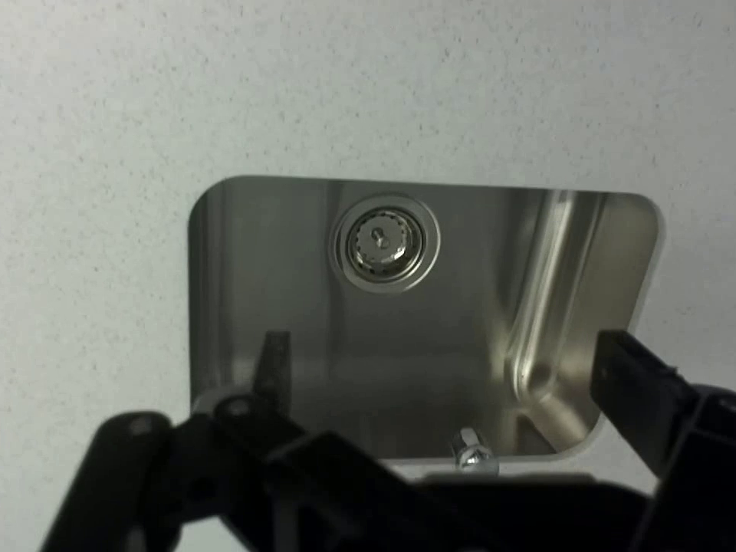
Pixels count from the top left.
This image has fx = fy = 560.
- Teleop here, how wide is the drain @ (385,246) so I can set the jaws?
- Just about 11.3 cm.
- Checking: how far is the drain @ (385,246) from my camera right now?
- Approximately 61.9 cm.
